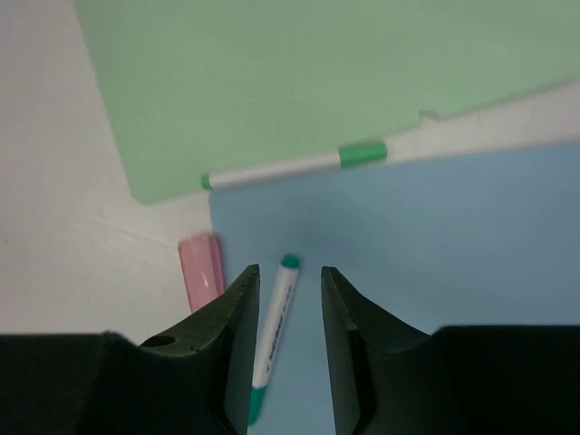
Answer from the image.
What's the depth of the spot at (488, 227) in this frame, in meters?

The spot at (488, 227) sits about 0.229 m away.

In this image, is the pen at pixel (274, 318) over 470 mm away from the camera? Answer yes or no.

No.

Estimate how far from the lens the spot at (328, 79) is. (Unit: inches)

It's roughly 9.2 in from the lens.

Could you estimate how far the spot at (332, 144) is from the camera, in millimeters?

Its depth is about 235 mm.

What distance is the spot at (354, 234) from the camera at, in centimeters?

Close to 23.8 cm.

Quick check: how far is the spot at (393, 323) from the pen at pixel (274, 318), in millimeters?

Around 163 mm, point to point.

